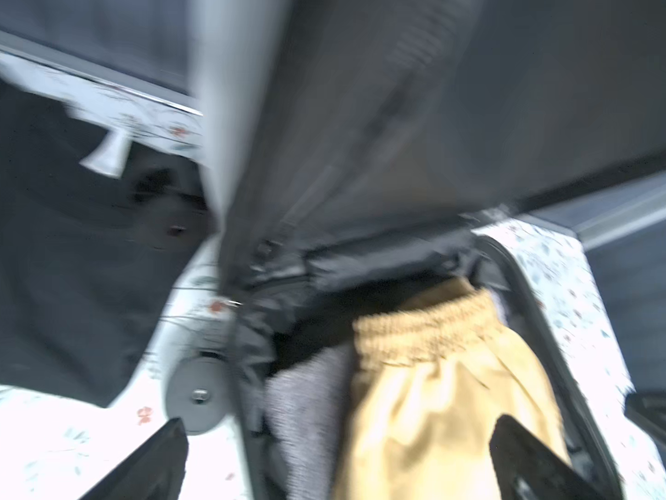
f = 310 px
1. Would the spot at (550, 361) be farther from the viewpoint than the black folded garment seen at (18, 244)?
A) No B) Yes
B
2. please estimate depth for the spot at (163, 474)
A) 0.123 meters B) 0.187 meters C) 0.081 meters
C
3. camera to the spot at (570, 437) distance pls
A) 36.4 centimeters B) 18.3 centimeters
A
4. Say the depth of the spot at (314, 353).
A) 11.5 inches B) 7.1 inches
A
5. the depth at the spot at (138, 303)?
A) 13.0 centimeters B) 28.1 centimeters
B
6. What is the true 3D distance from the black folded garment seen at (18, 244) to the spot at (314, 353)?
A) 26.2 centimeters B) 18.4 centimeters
A
